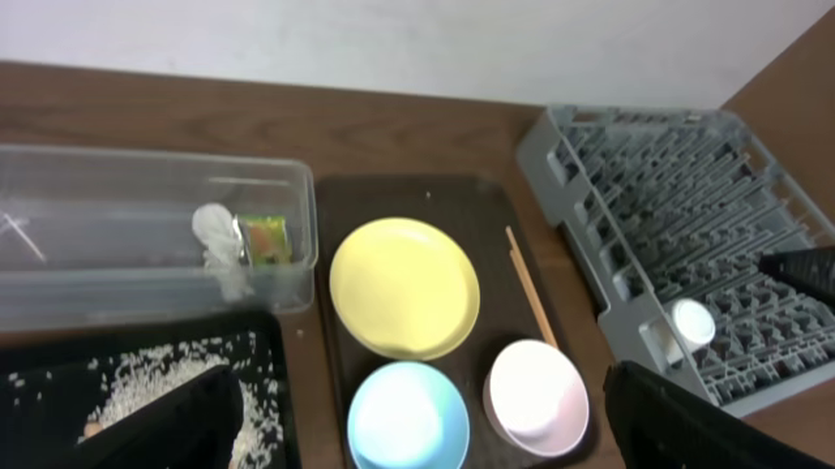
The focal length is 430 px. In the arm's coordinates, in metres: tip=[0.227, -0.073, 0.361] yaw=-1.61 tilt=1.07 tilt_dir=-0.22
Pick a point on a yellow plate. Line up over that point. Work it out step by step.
Yellow plate: at (405, 282)
Where the gripper would land: below the image
Error right in the image ~ 0.100 m
Error up in the image ~ 0.215 m
Image right, in the arm's axes = (cos(yaw), sin(yaw)) = (cos(-1.61), sin(-1.61)) = (-0.039, -0.999)
Image up, in the arm's axes = (-sin(yaw), cos(yaw)) = (0.999, -0.039)
Move = error right * image right + error up * image up = 0.100 * (-0.039, -0.999) + 0.215 * (0.999, -0.039) = (0.211, -0.108) m
New position = tip + move = (0.227, -0.073) + (0.211, -0.108) = (0.438, -0.181) m
Length of the move = sqrt(0.211**2 + (-0.108)**2) = 0.237 m
Lined up to begin with (within 0.02 m)? 0.237 >= 0.02, so no
